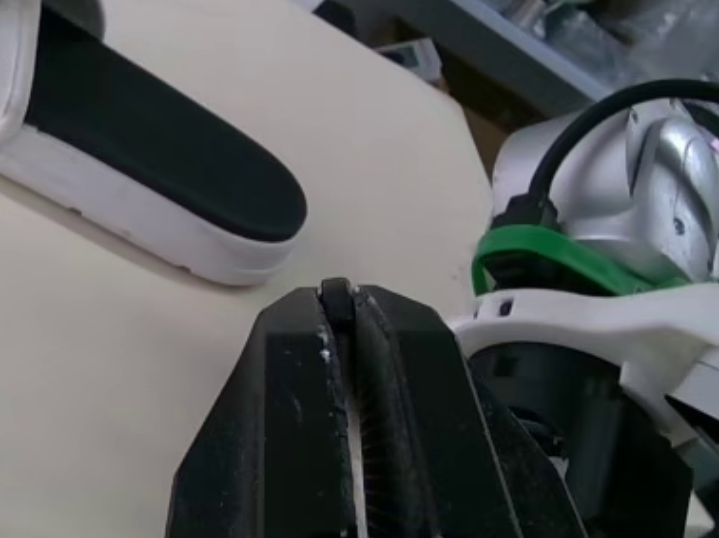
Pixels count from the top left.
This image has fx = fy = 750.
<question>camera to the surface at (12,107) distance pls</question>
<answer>9.1 in</answer>
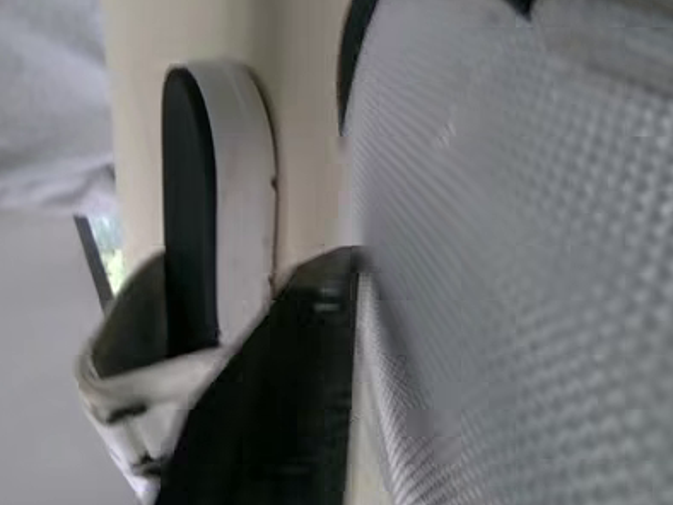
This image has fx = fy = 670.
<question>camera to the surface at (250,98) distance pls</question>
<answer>9.8 in</answer>
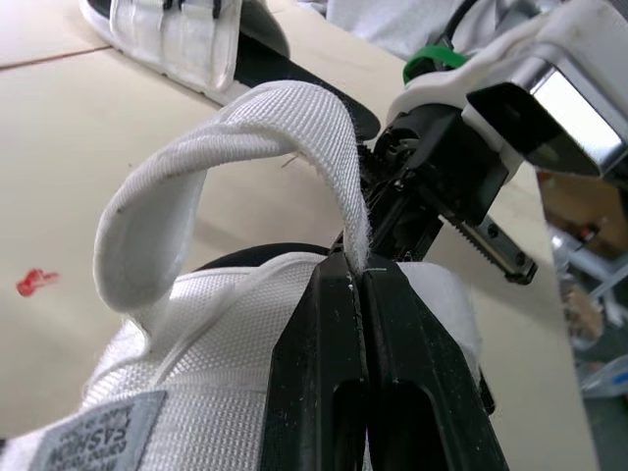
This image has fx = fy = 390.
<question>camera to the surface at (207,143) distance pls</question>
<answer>2.8 in</answer>
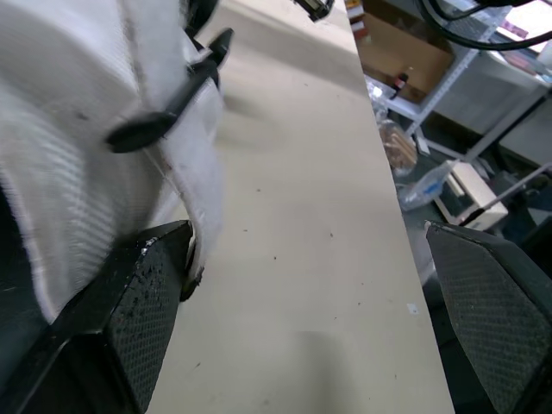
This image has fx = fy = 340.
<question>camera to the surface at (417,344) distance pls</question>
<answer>5.5 in</answer>
